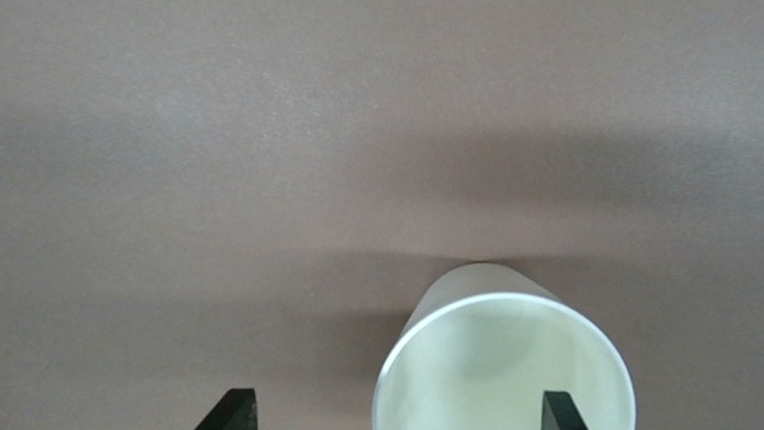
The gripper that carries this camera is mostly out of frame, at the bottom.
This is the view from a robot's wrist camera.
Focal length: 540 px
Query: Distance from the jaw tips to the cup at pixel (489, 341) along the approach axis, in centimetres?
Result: 7.3 centimetres from the fingertips.
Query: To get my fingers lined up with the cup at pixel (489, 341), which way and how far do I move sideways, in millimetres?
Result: Looks like 35 millimetres right.
